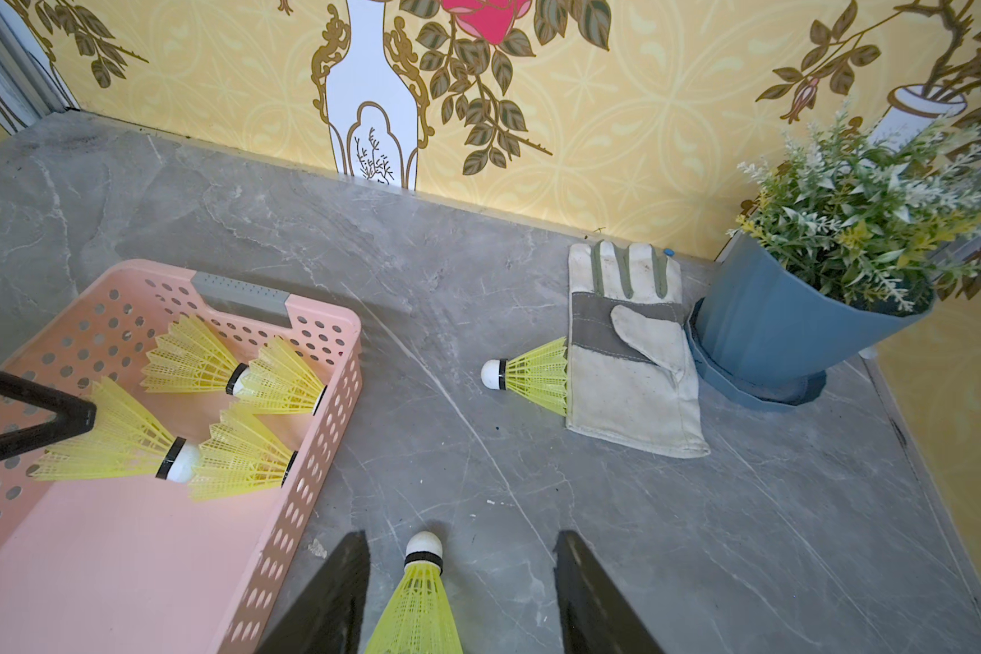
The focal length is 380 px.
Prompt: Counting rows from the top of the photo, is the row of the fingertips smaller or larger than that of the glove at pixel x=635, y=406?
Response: Larger

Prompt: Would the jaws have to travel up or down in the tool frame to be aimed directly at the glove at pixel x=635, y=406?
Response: Down

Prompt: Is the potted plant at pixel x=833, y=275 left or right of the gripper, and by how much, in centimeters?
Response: Right 30.6 centimeters

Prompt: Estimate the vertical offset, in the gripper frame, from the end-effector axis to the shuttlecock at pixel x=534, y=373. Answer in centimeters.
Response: Down 8.9 centimeters

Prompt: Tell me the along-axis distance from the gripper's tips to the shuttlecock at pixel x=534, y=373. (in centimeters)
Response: 22.3 centimeters

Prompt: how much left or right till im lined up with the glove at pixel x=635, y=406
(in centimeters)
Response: Right 17.0 centimeters

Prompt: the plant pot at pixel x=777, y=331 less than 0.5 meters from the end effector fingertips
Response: Yes

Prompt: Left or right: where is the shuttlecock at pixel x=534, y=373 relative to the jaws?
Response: Right

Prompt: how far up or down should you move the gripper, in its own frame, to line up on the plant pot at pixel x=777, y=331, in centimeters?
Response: Down 5.3 centimeters

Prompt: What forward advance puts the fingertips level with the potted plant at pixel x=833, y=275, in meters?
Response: 0.237 meters

